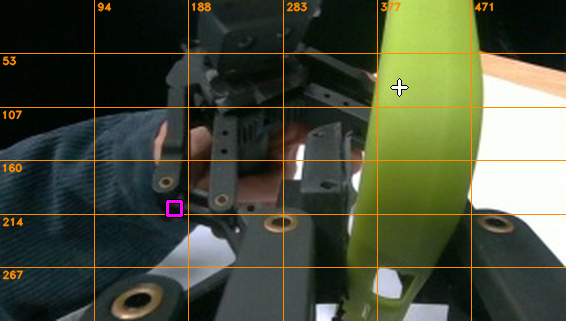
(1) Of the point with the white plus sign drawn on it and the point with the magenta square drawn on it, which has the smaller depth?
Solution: the point with the white plus sign drawn on it
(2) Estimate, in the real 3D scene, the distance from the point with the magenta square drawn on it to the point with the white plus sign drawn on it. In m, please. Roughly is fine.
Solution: roughly 0.13 meters
